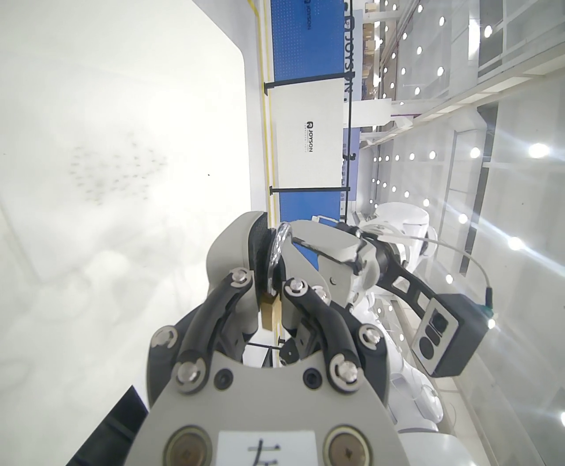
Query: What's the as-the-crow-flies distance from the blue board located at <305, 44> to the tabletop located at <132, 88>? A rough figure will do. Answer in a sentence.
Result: The distance separating the blue board located at <305, 44> and the tabletop located at <132, 88> is roughly 3.3 meters.
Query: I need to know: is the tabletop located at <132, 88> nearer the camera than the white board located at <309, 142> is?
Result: yes
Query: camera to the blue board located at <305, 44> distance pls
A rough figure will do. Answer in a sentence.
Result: From the viewpoint of this photo, the blue board located at <305, 44> is 2.6 meters away.
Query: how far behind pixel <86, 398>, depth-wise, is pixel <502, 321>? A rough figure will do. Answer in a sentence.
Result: How much farther pixel <502, 321> is than pixel <86, 398> from the camera: 3.9 meters.
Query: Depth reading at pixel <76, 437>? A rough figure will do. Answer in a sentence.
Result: Measured from the camera, pixel <76, 437> is 0.2 meters away.
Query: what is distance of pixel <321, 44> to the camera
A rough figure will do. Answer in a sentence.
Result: In camera coordinates, pixel <321, 44> has a depth of 2.6 meters.
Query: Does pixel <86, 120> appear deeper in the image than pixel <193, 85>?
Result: no
